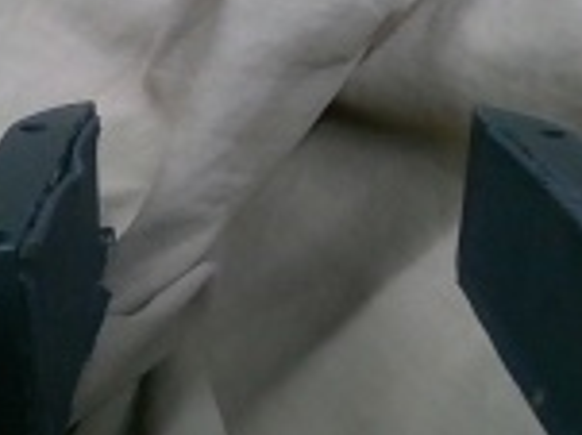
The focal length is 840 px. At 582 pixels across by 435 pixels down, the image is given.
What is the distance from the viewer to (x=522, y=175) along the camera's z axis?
85 mm

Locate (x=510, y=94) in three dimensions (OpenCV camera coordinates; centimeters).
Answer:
(3.2, -1.9, 12.7)

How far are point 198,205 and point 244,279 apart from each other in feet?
0.063

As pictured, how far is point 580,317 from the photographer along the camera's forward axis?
78 millimetres

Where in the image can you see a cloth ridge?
[252,48]

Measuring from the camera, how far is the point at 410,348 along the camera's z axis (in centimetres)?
11.0

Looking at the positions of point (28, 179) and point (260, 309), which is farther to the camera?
point (260, 309)

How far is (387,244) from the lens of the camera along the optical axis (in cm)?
11.8

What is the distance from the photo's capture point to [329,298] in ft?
0.378

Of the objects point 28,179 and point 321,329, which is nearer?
point 28,179

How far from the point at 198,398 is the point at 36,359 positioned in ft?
0.114

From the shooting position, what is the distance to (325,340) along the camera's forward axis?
11.2cm

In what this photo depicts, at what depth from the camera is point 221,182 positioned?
3.92 inches

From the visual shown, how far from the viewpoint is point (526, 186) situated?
3.35 inches

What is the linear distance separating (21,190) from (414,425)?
5.6cm

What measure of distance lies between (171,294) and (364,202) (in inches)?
1.38

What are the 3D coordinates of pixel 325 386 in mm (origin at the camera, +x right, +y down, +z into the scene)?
(4, 21, 109)
